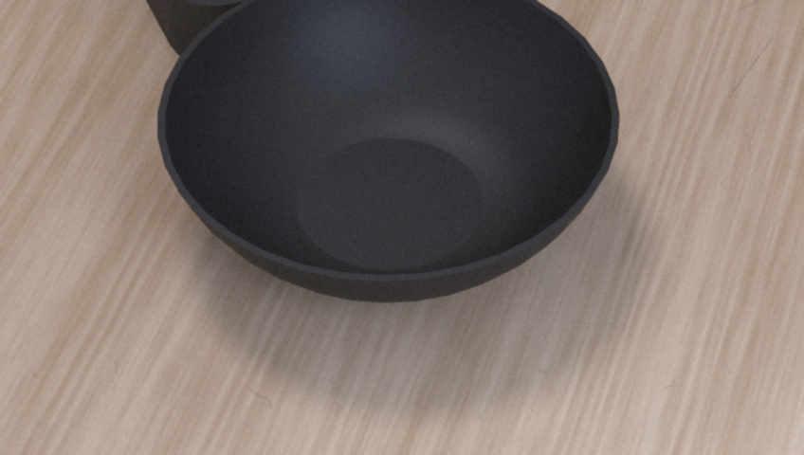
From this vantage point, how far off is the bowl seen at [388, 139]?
Around 102.8 centimetres

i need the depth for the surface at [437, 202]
Around 100.3 centimetres

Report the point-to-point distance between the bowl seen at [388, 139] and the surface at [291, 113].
Around 4.0 centimetres

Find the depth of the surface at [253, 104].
Around 101.8 centimetres

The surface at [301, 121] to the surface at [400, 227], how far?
Around 6.7 centimetres

